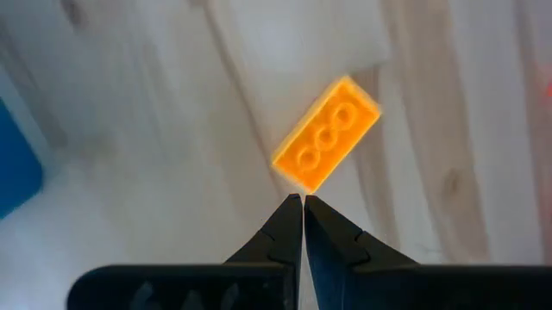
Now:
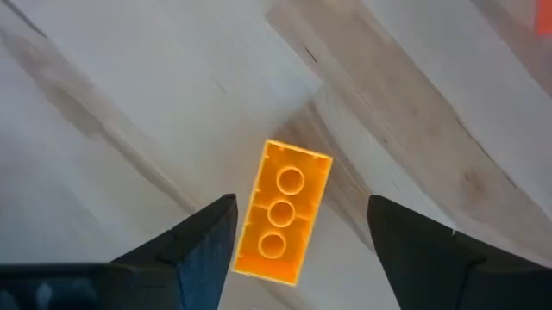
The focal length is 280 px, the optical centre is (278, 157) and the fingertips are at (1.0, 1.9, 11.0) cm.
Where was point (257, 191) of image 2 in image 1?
[317, 115]
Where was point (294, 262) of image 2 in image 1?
[317, 178]
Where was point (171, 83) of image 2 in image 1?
out of view
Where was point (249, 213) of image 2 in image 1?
[302, 129]
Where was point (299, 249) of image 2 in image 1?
[325, 171]
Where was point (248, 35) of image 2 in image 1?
out of view
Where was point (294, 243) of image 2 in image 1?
[323, 166]
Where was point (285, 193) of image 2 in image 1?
[335, 126]
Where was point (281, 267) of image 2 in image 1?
[307, 177]
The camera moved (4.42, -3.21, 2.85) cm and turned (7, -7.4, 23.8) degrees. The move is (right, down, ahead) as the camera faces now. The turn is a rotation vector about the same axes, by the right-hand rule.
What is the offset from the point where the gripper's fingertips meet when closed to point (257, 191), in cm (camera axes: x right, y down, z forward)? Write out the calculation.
Match in image 1: (317, 115)
Lens distortion: small
Without the rotation = (317, 115) rotated by (-7, 7.4, -23.8) degrees = (339, 128)
Parallax in x = 339 - 257 = 82 px
Pixels from centre = 339 - 278 = 61 px
Depth = (focal length × move right - pixels from centre × move ahead) / parallax = (280 × 4.42 - 61 × 2.85) / 82 = (1237.6 - 173.85) / 82 = 1063.75 / 82 = 13.0 cm
Right of the camera = (x - centre x) × depth / focal length = (257 - 278) × 13.0 / 280 = -1.0 cm
Down from the camera = (y - centre y) × depth / focal length = (191 - 157) × 13.0 / 280 = 1.6 cm
From the fingertips = (right, down, depth) - fingertips = (-1.0, 1.6, 13.0) - (1.0, 1.9, 11.0) = (-2.0, -0.3, 2.0) cm
Between the fingers? no
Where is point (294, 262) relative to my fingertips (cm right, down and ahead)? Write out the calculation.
Match in image 1: (317, 178)
Lens distortion: small
Without the rotation = (317, 178) rotated by (-7, 7.4, -23.8) degrees = (367, 187)
Parallax in y = 187 - 262 = -75 px
Pixels from centre = 187 - 157 = 30 px
Depth = (focal length × move down - pixels from centre × move ahead) / parallax = (280 × (-3.21) - 30 × 2.85) / (-75) = (-898.8 - 85.5) / (-75) = -984.3 / (-75) = 13.1 cm
Right of the camera = (x - centre x) × depth / focal length = (294 - 278) × 13.1 / 280 = 0.7 cm
Down from the camera = (y - centre y) × depth / focal length = (262 - 157) × 13.1 / 280 = 4.9 cm
From the fingertips = (right, down, depth) - fingertips = (0.7, 4.9, 13.1) - (1.0, 1.9, 11.0) = (-0.3, 3.0, 2.1) cm
Between the fingers? no
